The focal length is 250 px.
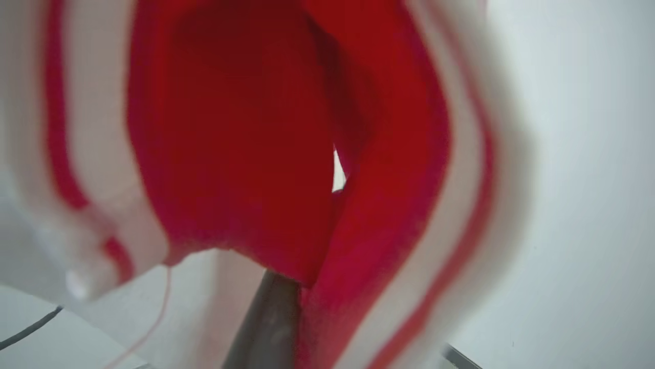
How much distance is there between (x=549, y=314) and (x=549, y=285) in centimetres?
5.9

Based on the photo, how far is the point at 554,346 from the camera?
45.3cm

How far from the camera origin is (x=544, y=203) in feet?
1.401

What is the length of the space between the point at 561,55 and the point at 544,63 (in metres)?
0.023

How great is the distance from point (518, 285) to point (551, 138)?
285 millimetres

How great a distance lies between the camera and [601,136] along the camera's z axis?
0.343 metres

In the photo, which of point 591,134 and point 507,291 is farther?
point 507,291

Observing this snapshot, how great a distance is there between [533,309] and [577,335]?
0.074 meters

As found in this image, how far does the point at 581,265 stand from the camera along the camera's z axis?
39.6cm

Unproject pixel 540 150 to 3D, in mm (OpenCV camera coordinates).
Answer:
(359, -90, 415)

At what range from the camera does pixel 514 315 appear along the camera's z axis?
512mm

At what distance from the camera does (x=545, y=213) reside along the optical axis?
1.402 ft

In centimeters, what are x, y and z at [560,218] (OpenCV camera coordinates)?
(39.0, 2.5, 41.0)

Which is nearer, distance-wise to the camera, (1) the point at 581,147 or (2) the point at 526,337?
(1) the point at 581,147

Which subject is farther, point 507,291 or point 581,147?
point 507,291

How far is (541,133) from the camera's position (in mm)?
409

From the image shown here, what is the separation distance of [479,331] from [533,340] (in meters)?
0.123

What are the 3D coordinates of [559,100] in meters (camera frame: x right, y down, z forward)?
(0.361, -0.161, 0.378)

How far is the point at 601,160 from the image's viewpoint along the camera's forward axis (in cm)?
35.0

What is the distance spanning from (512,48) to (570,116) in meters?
0.147

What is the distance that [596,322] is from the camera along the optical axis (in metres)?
0.389
